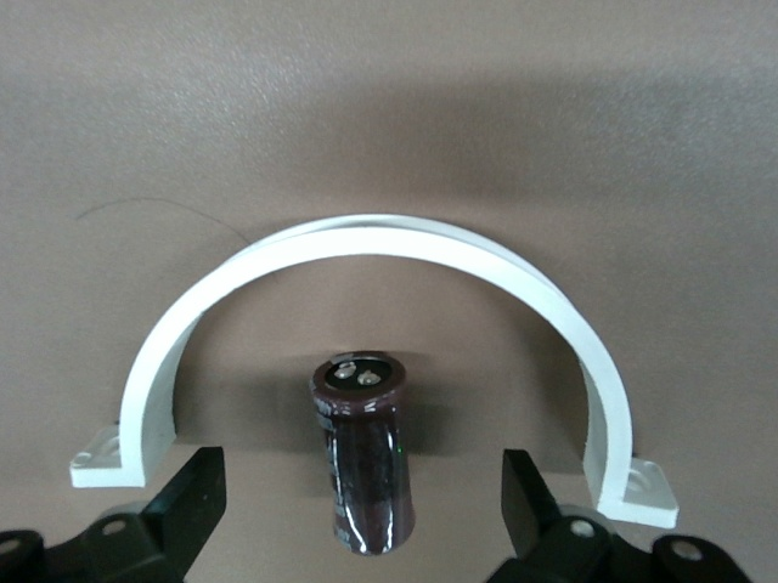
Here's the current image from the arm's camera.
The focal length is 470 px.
Prompt: In the image, should the electrolytic capacitor move up or down to reach the white half-round clamp?
Response: Up

Prompt: Is the width of the electrolytic capacitor greater than 50 mm? Reply YES or NO.
Response: NO

